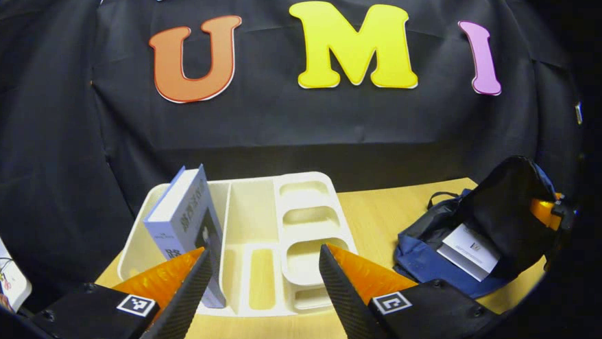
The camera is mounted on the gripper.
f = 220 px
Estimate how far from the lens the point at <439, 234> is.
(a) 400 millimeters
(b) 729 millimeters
a
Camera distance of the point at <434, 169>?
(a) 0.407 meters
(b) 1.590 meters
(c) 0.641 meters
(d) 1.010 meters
c
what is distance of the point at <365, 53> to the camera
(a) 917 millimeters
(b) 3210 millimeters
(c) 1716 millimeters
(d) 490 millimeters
d
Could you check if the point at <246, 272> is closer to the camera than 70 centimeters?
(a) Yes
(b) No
a
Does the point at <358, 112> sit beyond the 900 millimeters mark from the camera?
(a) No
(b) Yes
a
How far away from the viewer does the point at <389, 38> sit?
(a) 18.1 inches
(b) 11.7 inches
a
